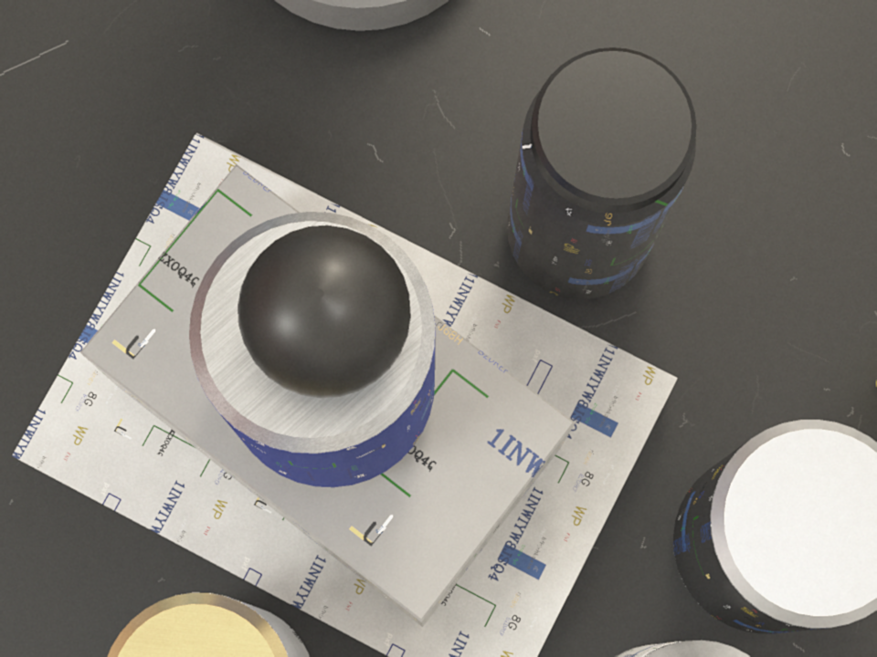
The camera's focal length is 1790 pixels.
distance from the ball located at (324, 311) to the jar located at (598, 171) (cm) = 16.0
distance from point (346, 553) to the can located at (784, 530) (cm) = 15.4
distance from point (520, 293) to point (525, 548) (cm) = 11.5
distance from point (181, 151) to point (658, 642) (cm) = 29.0
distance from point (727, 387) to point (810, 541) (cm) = 13.2
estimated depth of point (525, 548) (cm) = 70.7
